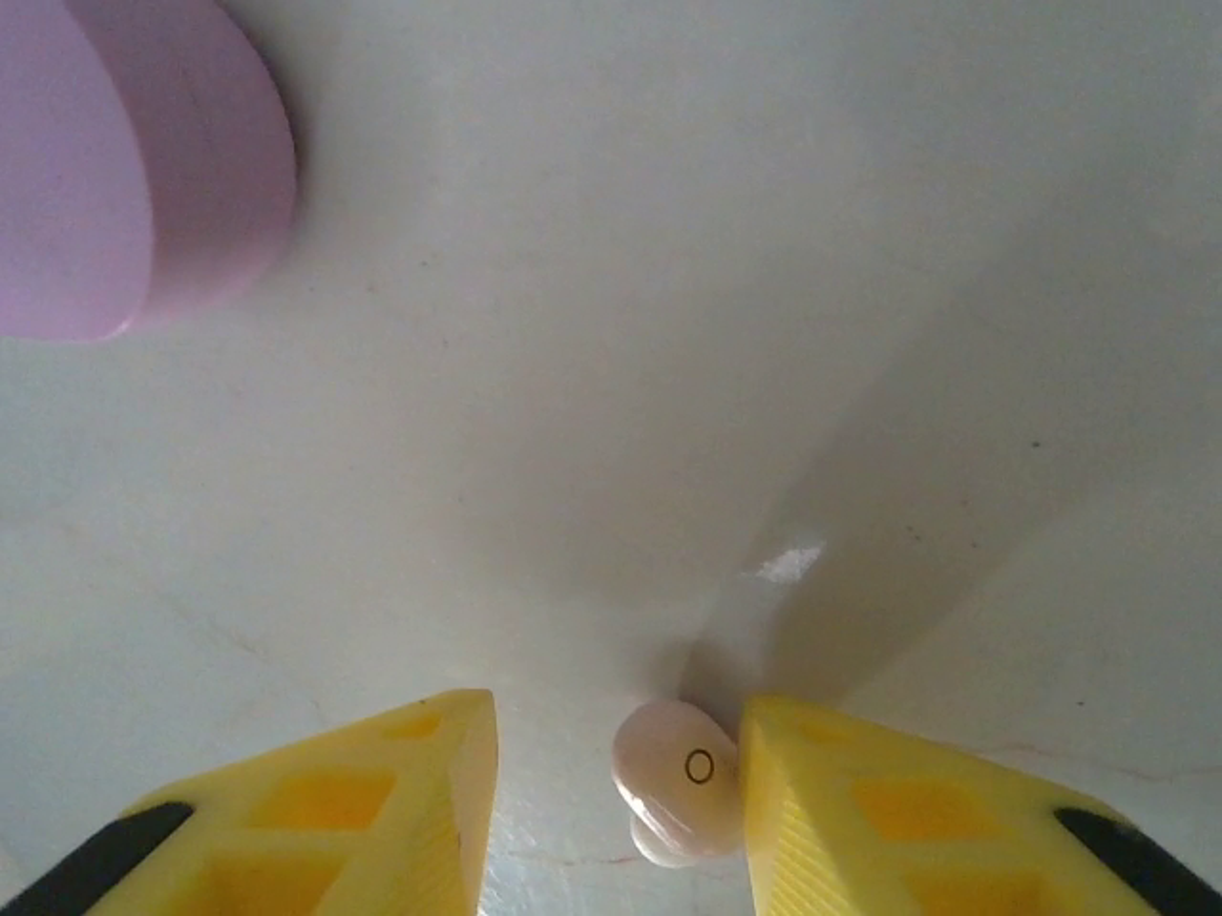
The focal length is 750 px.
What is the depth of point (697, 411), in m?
0.085
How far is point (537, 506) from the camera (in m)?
0.100
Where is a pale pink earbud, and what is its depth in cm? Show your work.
Location: (678, 773)
Endpoints: (668, 698), (687, 865)
Size in pixels = √((687 − 668)² + (865 − 698)²) = 168 px
True size ≈ 2.0 cm
Distance = focal length × true size / size in pixels = 750 × 2.0 / 168 = 8.9 cm
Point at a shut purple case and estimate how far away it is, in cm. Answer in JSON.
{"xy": [134, 172], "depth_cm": 7.0}
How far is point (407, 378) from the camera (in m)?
0.099
